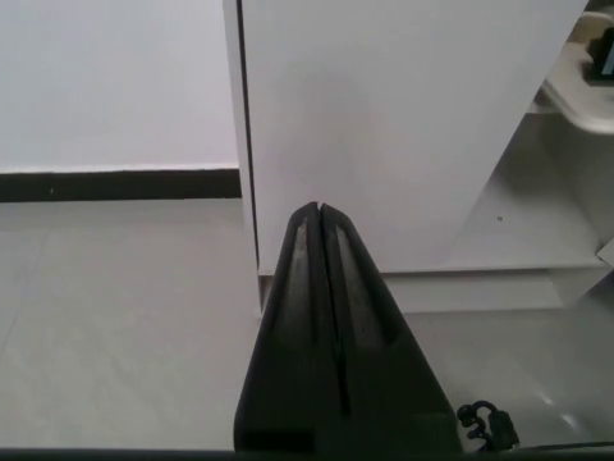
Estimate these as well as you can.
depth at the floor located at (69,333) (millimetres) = 647
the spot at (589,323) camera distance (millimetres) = 723
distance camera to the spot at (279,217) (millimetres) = 477
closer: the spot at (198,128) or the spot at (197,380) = spot at (197,380)
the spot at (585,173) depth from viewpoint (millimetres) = 657
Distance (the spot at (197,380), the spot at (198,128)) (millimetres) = 417
